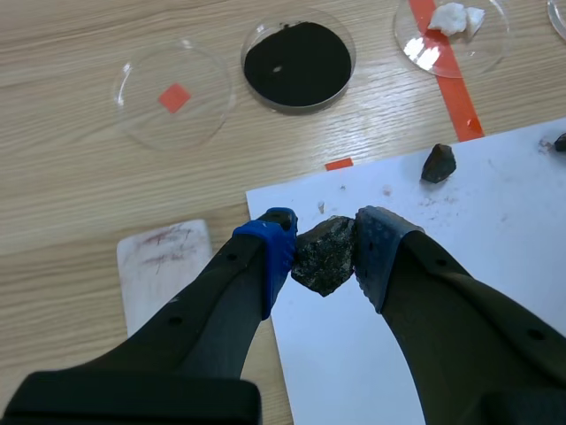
between the white paper sheet seen at (496, 214) and the rough grey mineral seen at (323, 265) which is further from camera
(A) the rough grey mineral
(B) the white paper sheet
=> B
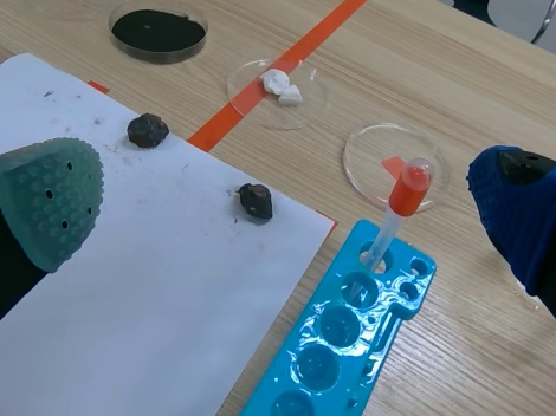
between the dark lumpy mineral seen at (148, 131) and the blue tube rack which is further from camera
(A) the blue tube rack
(B) the dark lumpy mineral
=> B
